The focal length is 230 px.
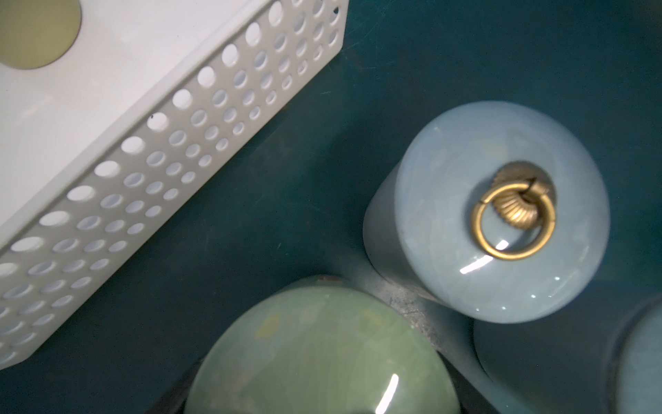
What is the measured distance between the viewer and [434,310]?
6.46 inches

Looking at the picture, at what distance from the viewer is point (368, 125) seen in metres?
0.176

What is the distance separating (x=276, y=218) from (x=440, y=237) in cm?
11.6

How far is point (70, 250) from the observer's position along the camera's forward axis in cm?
11.0

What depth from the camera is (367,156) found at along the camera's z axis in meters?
0.173

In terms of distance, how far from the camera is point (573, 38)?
0.186 meters

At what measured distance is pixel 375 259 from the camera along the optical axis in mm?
146

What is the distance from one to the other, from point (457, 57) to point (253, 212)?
194mm

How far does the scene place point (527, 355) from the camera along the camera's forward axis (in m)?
0.117

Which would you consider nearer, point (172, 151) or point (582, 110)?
point (172, 151)

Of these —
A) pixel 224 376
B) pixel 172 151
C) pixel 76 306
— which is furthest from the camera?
pixel 76 306

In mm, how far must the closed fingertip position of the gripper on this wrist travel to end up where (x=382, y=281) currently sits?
81

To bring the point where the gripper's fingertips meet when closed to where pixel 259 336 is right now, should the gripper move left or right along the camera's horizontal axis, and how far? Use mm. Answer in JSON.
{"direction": "left", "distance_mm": 18}

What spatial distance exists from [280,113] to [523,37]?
0.202 meters

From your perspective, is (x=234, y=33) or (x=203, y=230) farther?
(x=203, y=230)

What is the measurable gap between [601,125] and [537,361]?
186mm

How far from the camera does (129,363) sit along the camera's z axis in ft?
0.513

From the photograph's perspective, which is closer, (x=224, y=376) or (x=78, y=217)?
(x=224, y=376)

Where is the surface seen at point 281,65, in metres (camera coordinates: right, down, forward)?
(-0.026, -0.086, 0.133)

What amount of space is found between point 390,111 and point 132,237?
0.191 m

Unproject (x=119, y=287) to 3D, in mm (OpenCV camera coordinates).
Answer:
(-144, 40, 161)

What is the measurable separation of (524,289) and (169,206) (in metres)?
0.179

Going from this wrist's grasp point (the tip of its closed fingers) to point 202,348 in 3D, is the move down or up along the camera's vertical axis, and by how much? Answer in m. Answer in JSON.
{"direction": "down", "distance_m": 0.028}

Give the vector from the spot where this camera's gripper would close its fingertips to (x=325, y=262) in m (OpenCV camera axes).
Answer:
(-0.001, -0.026, 0.070)

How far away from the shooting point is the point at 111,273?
5.82 inches

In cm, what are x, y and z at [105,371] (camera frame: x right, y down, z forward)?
(-14.9, 9.1, 15.6)

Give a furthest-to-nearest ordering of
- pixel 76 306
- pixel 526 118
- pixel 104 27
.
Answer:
pixel 104 27 → pixel 76 306 → pixel 526 118
